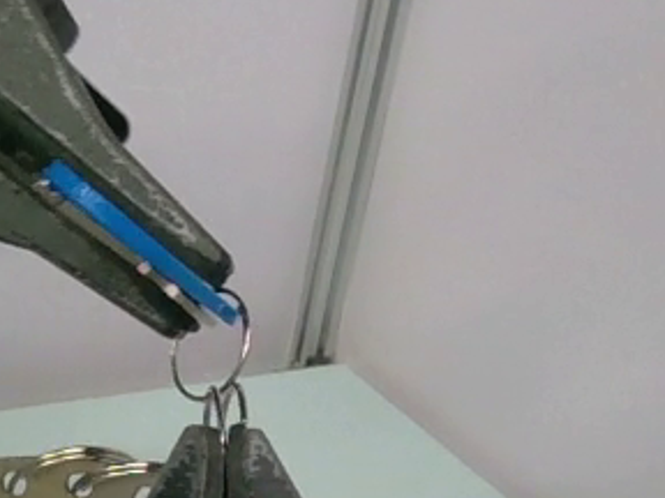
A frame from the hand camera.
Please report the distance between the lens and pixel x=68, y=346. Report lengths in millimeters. The camera is separated from pixel x=68, y=346 by 843 mm.
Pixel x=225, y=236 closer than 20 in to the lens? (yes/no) No
